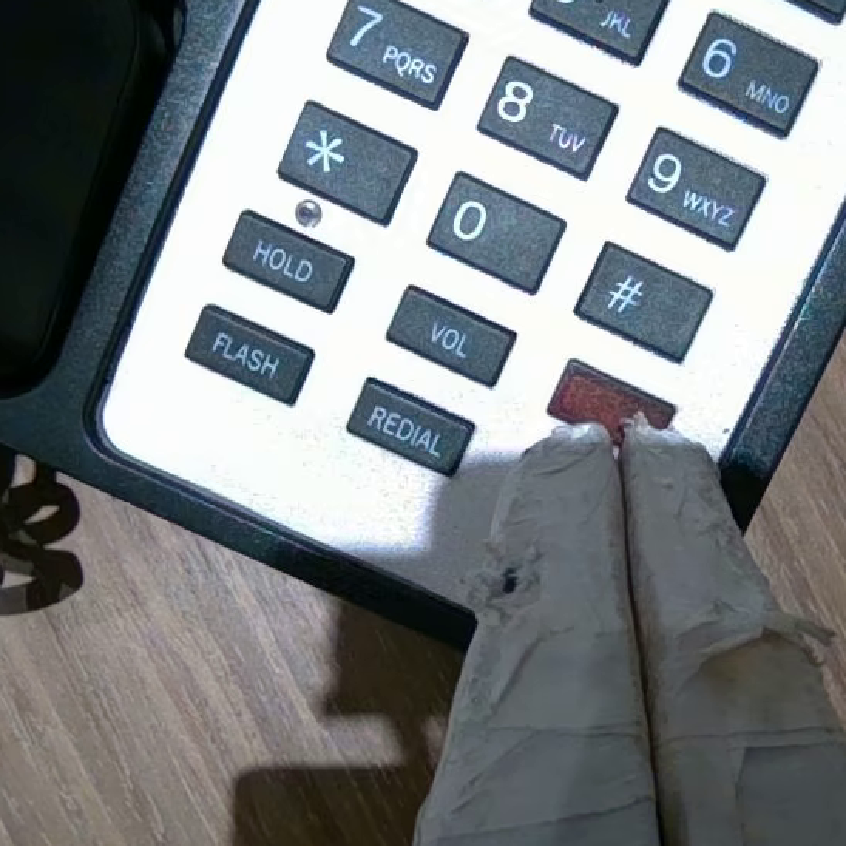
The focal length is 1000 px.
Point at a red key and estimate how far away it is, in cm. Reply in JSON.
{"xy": [609, 395], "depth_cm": 12.7}
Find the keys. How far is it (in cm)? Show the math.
Location: (490, 203)
Edges: (441, 208), (550, 258)
Apparent size = √((550 - 441)² + (258 - 208)²) = 120 px
Actual size ≈ 1.5 cm
Distance = focal length × actual size / apparent size = 1000 × 1.5 / 120 = 12.5 cm
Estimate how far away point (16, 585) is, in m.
0.155
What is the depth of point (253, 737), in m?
0.159
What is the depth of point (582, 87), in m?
0.121
